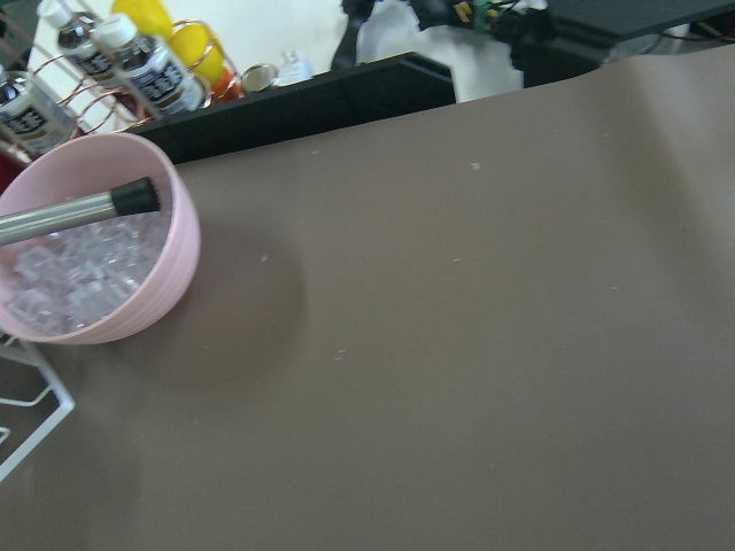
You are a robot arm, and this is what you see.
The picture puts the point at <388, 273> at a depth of 46.2 centimetres.
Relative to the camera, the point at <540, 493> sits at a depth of 37.7 centimetres.
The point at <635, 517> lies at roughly 35.8 centimetres from the camera.
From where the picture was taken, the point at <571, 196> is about 44.7 centimetres away.
